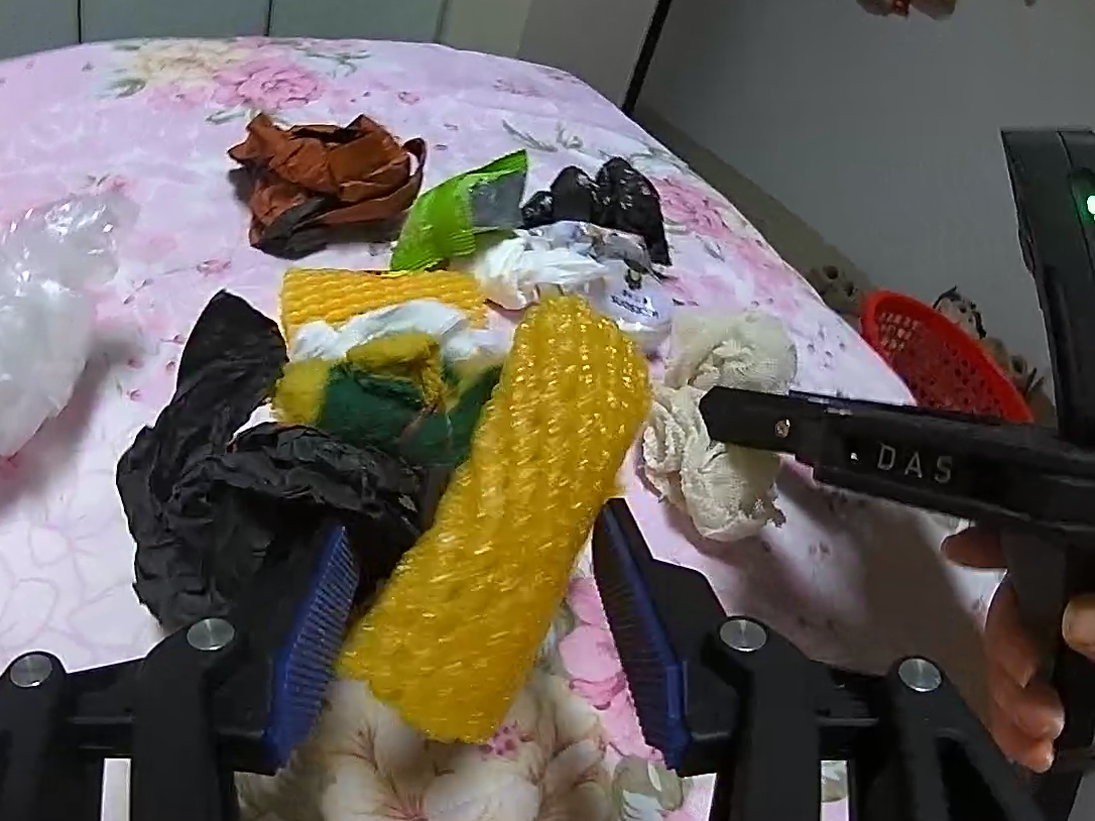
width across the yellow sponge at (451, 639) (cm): 2.7
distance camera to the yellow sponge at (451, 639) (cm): 9.9
